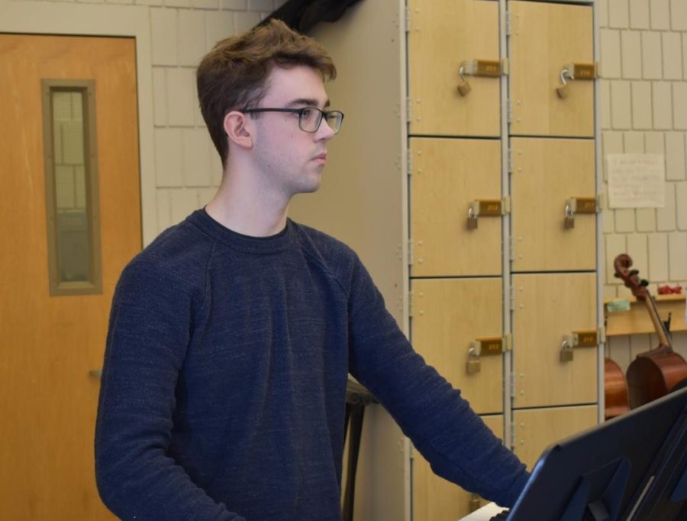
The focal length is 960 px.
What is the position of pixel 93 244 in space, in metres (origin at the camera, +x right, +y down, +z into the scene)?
(-1.02, -0.07, 3.90)

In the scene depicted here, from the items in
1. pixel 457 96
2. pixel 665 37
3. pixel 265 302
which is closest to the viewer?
pixel 265 302

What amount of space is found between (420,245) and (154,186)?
4.39 ft

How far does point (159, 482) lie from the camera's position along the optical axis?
1323 millimetres

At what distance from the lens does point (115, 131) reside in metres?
3.92

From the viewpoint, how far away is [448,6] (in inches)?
125

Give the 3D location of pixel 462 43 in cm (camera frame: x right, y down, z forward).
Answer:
(40, -73, 321)

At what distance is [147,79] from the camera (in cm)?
395

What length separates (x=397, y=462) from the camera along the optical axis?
321 centimetres

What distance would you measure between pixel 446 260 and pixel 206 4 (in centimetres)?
165

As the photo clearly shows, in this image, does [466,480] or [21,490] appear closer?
[466,480]

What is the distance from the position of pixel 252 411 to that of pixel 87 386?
2.53 m

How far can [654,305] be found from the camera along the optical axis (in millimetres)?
4023

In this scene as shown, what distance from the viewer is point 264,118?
62.6 inches

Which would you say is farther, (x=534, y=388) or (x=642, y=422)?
(x=534, y=388)

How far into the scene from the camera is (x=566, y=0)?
3354 millimetres

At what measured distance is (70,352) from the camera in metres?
3.84

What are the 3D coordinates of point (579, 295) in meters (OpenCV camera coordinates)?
(0.84, 0.12, 3.41)

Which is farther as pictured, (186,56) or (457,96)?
(186,56)

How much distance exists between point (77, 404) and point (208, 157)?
1144 millimetres

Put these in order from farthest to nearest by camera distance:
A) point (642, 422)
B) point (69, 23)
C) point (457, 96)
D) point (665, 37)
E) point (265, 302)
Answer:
point (665, 37)
point (69, 23)
point (457, 96)
point (265, 302)
point (642, 422)

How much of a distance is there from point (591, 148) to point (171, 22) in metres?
1.80

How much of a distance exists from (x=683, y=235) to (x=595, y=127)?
4.70 feet
